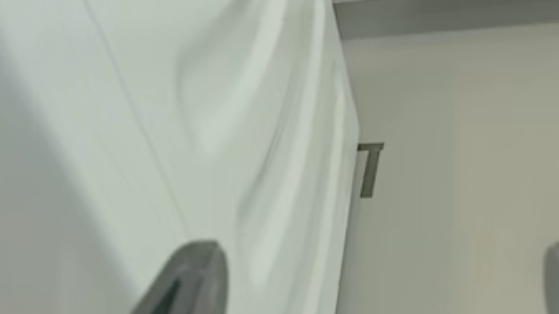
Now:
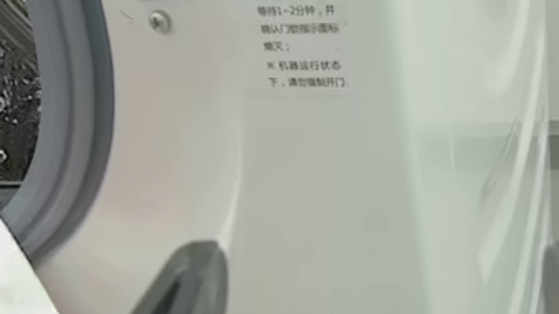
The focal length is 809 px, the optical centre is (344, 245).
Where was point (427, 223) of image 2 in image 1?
[44, 93]
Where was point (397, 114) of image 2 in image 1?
out of view
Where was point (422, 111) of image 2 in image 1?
out of view
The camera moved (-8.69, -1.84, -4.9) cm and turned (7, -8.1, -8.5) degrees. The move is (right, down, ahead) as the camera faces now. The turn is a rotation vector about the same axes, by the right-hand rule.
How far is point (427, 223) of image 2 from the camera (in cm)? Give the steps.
In image 1: (44, 93)
Lens distortion: small
Without the rotation = (44, 93) rotated by (-7, 8.1, 8.5) degrees = (189, 165)
Disparity in x = 189 - 427 = -238 px
Pixels from centre = 189 - 344 = -155 px
Depth = (focal length · move right - pixels from centre · move ahead) / disparity = (809 · (-8.69) - (-155) · (-4.9)) / (-238) = (-7030.21 - 759.5) / (-238) = -7789.71 / (-238) = 32.7 cm
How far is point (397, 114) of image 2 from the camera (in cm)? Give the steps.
In image 1: out of view, so can't triangulate
Depth ≈ 29.6 cm
